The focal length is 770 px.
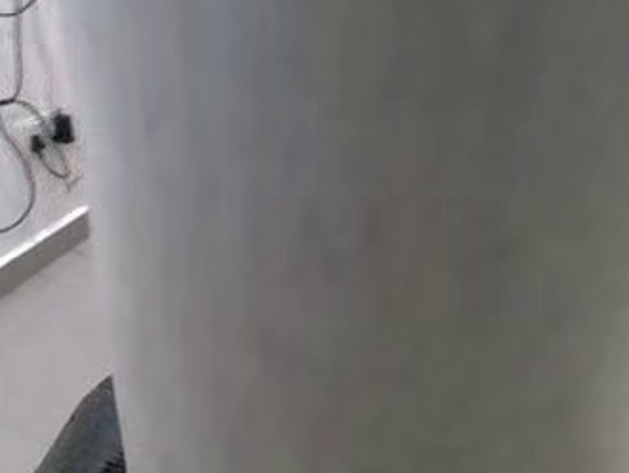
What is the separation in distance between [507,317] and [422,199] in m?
0.01

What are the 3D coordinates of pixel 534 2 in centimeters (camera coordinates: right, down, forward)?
(1.1, -1.2, 4.1)

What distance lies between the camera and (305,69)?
1.68 inches

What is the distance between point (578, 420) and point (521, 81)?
2.4 centimetres

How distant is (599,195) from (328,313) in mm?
17

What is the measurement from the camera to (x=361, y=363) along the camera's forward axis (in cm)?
5.0

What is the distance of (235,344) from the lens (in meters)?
0.05

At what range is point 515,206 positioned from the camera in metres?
0.04

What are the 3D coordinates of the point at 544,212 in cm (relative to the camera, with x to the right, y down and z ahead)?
(1.3, -0.1, 4.6)

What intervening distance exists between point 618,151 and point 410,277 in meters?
0.01

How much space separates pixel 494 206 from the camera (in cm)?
4.5

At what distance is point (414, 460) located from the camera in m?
0.05

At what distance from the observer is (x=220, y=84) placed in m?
0.04

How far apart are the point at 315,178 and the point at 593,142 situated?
16 millimetres

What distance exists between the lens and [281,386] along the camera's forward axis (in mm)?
51

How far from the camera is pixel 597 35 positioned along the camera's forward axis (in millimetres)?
42

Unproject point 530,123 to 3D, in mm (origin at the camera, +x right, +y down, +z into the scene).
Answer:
(12, -6, 44)
